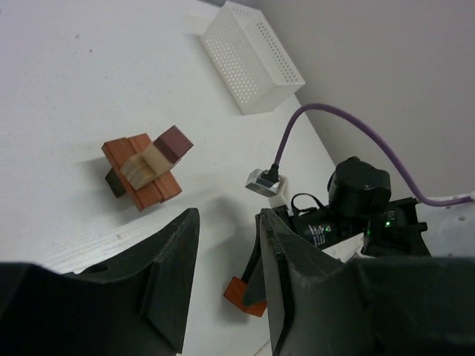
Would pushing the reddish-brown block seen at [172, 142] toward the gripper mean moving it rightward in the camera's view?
yes
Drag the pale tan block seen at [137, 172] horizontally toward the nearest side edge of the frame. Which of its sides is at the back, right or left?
right
